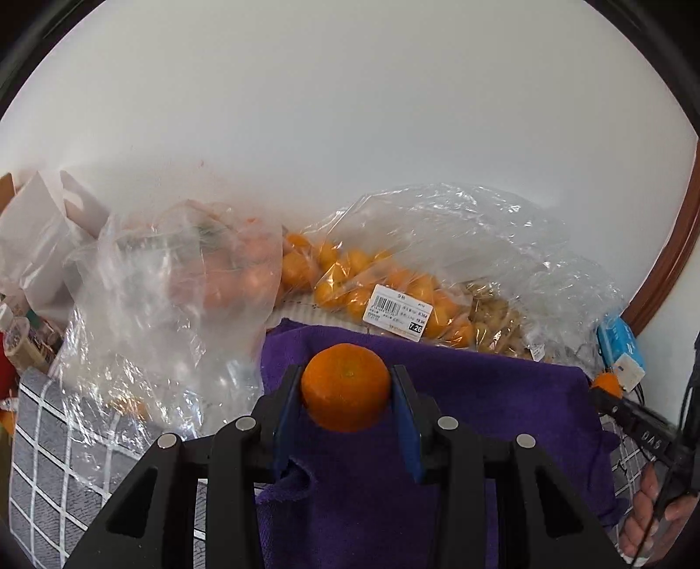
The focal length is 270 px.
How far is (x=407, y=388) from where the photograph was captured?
0.09m

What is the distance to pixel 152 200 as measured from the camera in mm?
279

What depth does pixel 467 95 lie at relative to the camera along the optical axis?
19.9 centimetres

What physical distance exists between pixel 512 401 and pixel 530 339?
0.240ft

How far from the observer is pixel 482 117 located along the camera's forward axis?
0.21m

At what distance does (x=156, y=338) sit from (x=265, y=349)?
0.08m

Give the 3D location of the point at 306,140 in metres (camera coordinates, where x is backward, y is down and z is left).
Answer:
(-0.245, -0.173, 0.042)

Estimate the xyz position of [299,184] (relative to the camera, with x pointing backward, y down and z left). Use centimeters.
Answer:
(-27.8, -13.3, 5.3)

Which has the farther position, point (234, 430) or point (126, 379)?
point (126, 379)

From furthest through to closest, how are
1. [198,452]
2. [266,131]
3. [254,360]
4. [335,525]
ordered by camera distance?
[266,131], [254,360], [335,525], [198,452]

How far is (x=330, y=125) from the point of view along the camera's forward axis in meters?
0.23

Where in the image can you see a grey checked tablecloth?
(52, 460)

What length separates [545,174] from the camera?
24.3 cm

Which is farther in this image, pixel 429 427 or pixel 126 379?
pixel 126 379

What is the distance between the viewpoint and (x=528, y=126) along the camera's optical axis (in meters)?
0.21

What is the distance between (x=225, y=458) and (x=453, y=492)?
5.6 cm

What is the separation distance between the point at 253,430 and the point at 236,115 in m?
0.30

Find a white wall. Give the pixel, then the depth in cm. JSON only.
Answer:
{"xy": [350, 131], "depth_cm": 23.9}

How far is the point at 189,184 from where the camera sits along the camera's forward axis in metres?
0.27
